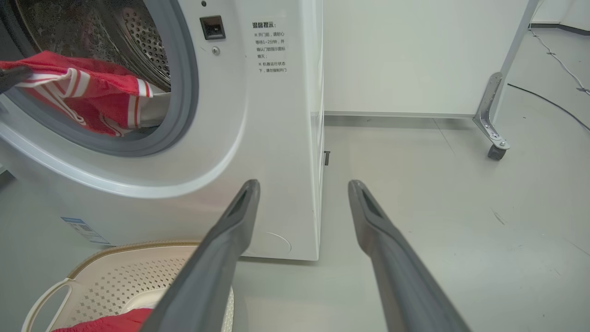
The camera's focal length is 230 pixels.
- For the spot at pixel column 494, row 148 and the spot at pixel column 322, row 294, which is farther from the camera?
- the spot at pixel column 494, row 148
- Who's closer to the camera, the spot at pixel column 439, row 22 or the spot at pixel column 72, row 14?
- the spot at pixel column 72, row 14
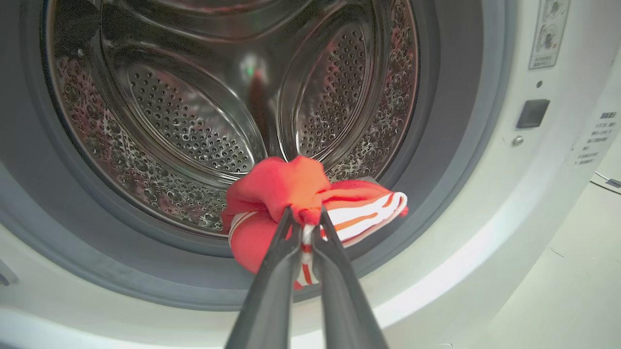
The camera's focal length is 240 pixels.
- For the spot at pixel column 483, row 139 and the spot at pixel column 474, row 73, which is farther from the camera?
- the spot at pixel column 483, row 139
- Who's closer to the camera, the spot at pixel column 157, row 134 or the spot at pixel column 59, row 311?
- the spot at pixel column 59, row 311
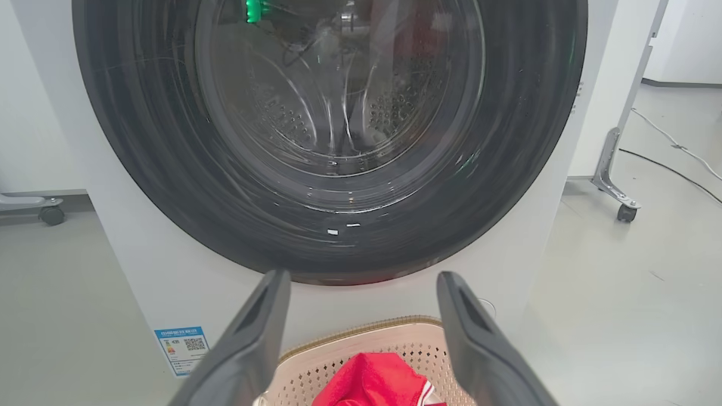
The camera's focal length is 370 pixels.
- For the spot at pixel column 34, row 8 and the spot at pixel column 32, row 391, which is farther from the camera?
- the spot at pixel column 32, row 391
